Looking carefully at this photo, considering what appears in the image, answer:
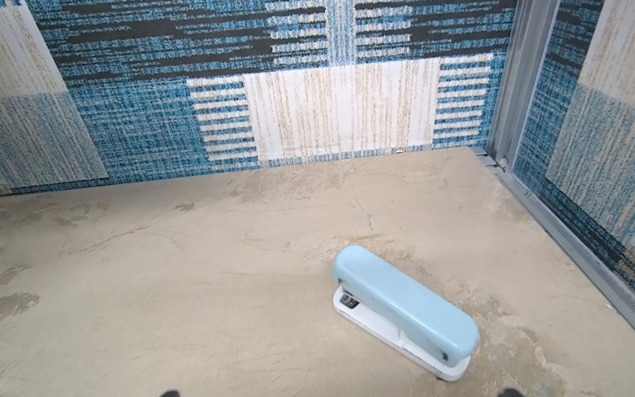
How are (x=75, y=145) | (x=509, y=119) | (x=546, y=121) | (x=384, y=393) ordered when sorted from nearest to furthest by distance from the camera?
1. (x=384, y=393)
2. (x=546, y=121)
3. (x=509, y=119)
4. (x=75, y=145)

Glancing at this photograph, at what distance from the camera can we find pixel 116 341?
0.257 meters

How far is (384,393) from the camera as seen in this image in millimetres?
204

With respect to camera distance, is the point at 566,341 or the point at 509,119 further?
the point at 509,119

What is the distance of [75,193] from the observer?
17.48 inches

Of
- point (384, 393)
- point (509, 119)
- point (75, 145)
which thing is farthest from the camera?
point (75, 145)

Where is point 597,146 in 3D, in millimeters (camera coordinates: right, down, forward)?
(285, -49, 322)

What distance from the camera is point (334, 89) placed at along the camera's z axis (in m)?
0.451

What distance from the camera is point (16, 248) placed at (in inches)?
14.38

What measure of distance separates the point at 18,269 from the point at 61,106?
8.04 inches

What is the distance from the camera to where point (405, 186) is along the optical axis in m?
0.393

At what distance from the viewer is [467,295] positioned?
257 millimetres

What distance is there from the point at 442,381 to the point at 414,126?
0.345m

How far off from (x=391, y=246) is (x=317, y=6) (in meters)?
0.278

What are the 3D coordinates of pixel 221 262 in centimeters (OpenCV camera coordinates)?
(-8.9, 5.7, 31.7)

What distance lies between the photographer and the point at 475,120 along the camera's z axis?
473 millimetres

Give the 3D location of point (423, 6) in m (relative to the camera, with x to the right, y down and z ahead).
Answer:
(0.128, -0.213, 0.406)

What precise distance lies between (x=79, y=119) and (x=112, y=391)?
35.4 cm

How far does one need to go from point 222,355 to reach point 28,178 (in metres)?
0.431

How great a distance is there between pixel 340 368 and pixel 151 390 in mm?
127

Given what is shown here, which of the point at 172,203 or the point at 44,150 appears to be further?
the point at 44,150

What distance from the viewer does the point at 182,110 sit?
456mm
